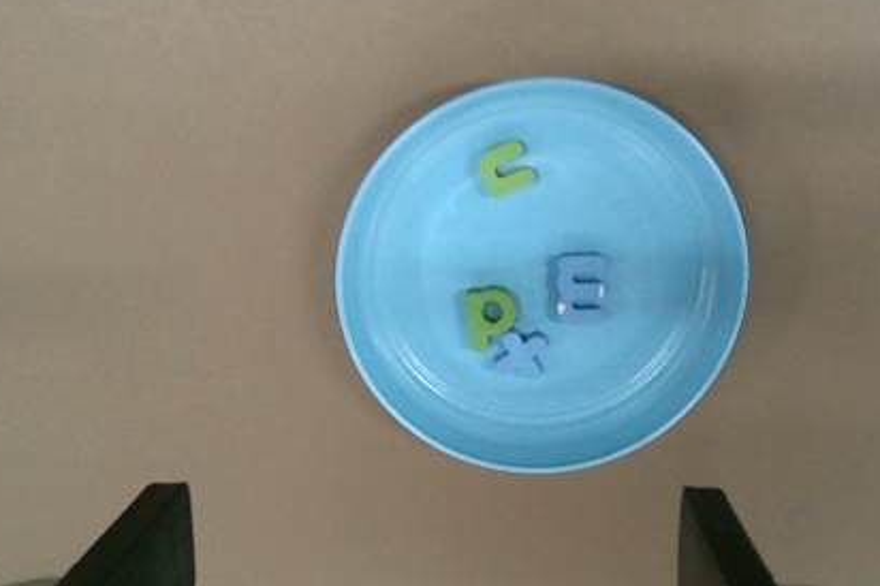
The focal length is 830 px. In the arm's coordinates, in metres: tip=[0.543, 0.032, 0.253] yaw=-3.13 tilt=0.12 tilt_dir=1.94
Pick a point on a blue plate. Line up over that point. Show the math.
Blue plate: at (545, 298)
Going straight down, the gripper lands at: (446, 245)
Error right in the picture: about 0.050 m
Error up in the picture: about -0.029 m
Picture right, in the arm's axes = (cos(yaw), sin(yaw)) = (cos(-3.13), sin(-3.13)) = (-1.000, -0.012)
Picture up, in the arm's axes = (-sin(yaw), cos(yaw)) = (0.012, -1.000)
Move = error right * picture right + error up * picture up = 0.050 * (-1.000, -0.012) + (-0.029) * (0.012, -1.000) = (-0.050, 0.028) m
Target = tip + move = (0.543, 0.032) + (-0.050, 0.028) = (0.493, 0.060) m
Length of the move = sqrt((-0.050)^2 + 0.028^2) = 0.057 m
Lined up to begin with (within 0.02 m)? 0.057 >= 0.02, so no
